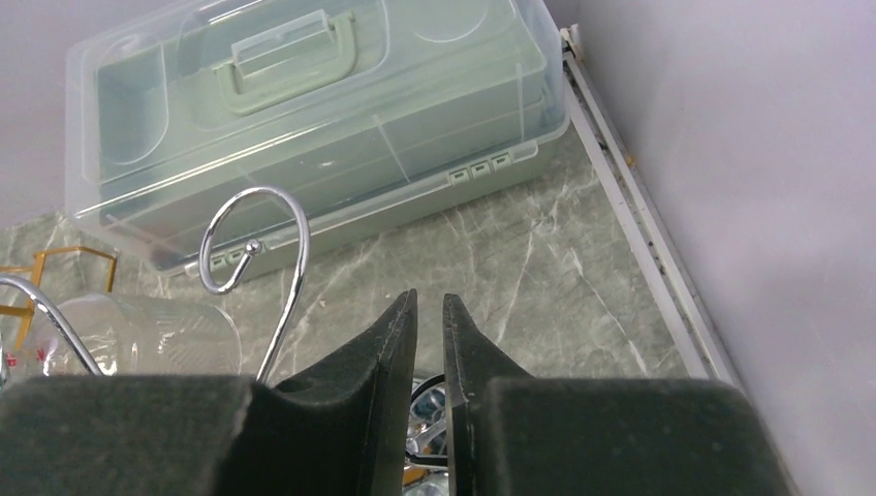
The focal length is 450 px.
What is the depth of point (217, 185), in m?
0.353
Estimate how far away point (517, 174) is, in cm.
45.6
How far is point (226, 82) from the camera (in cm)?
35.4
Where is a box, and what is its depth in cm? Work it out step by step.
Location: (339, 100)
Endpoints: (67, 155), (561, 79)
Size in the image = sqrt((561 - 67)^2 + (155 - 79)^2) = 500 px
Real size: about 40.5 cm
Distance from the camera = focal length * real size / size in the image = 450 * 40.5 / 500 = 36.5 cm
